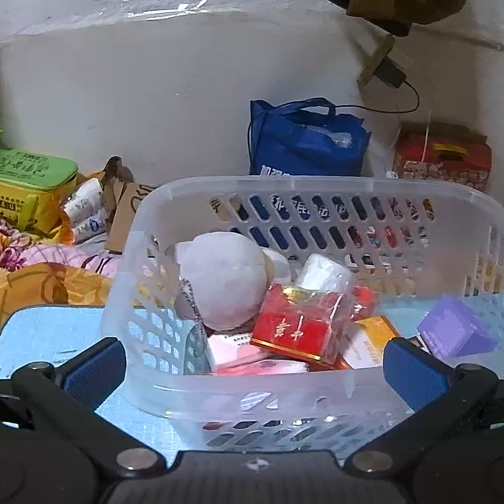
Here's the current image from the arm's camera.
Q1. Please identify which of the red pack and the light blue mat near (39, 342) is nearest the camera.
[1] the red pack [2] the light blue mat
A1. 1

Q2. The white plush ball less wide than 40 millimetres?
[1] Yes [2] No
A2. 2

Q3. How broad is the red pack?
[1] 29 millimetres [2] 59 millimetres
A3. 2

